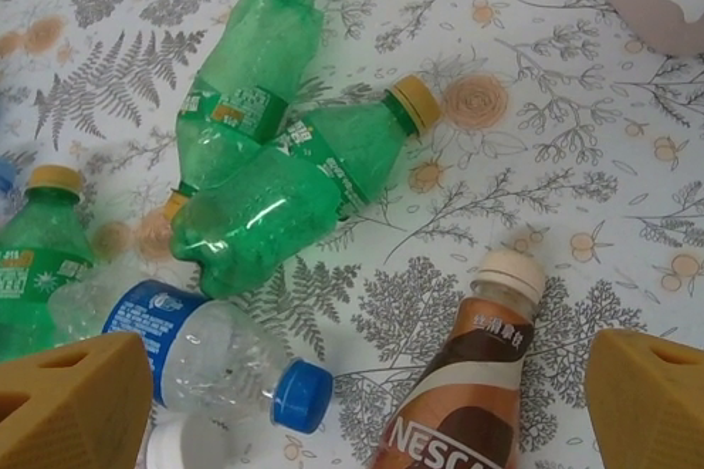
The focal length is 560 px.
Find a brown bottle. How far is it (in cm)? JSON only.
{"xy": [450, 439], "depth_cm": 21.5}
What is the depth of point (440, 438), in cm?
21.6
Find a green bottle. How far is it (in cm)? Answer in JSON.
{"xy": [327, 166], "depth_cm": 28.4}
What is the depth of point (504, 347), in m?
0.242
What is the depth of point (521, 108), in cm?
32.9
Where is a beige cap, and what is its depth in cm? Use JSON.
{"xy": [510, 269], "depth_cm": 26.1}
